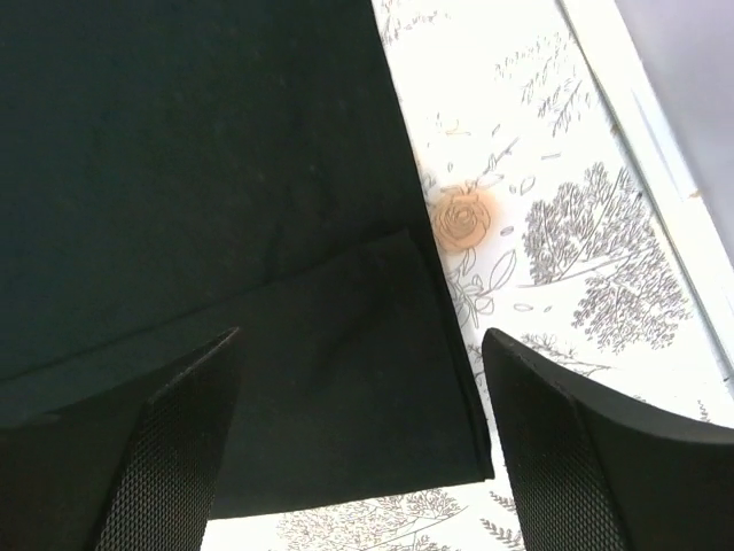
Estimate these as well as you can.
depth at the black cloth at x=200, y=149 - 21.8 centimetres.
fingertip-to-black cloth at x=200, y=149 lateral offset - 8.0 centimetres left.
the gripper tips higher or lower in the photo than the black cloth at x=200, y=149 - Lower.
